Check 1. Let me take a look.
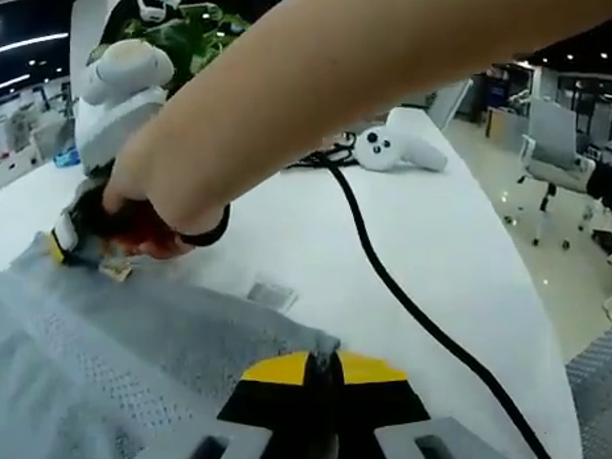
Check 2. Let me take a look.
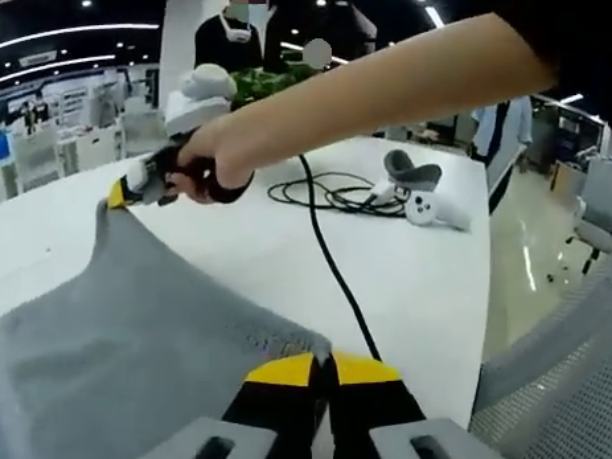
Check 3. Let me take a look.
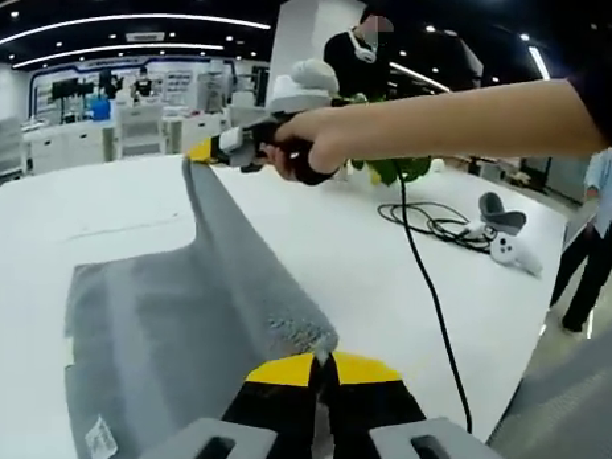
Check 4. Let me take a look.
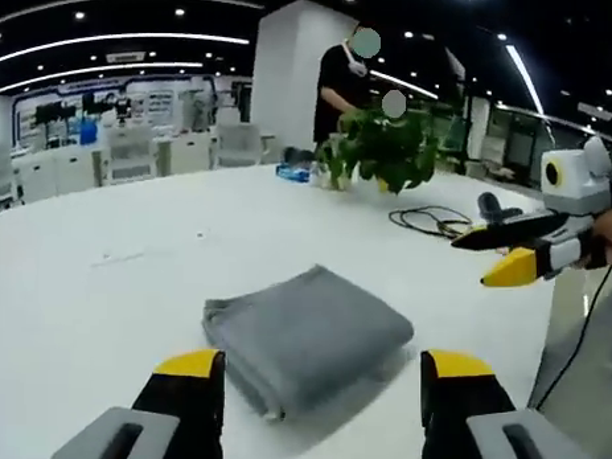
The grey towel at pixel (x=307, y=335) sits 10 inches from the camera.
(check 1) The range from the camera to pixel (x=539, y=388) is 3 inches.
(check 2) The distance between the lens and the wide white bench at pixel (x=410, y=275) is 14 inches.
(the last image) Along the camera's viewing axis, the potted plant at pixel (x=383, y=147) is 28 inches out.
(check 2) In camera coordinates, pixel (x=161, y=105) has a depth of 124 inches.
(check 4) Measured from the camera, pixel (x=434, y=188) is 44 inches away.
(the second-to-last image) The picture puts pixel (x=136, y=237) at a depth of 17 inches.
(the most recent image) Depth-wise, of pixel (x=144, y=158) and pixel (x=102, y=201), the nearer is pixel (x=102, y=201).
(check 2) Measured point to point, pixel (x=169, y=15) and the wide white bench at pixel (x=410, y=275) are 174 inches apart.
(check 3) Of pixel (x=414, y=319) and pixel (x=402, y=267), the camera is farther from pixel (x=402, y=267).
